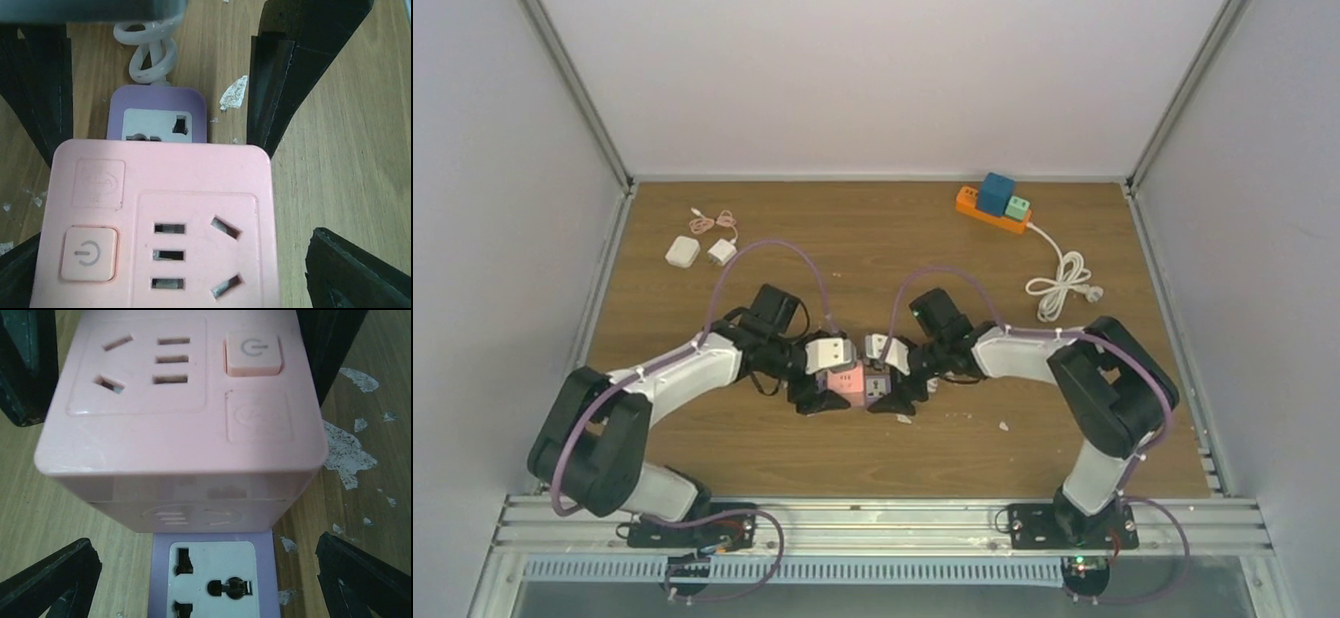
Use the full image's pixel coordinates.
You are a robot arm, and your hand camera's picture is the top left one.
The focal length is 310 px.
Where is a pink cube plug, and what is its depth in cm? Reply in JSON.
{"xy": [159, 238], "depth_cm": 7.6}
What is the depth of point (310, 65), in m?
0.100
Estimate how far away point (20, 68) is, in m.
0.101
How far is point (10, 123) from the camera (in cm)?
17.8
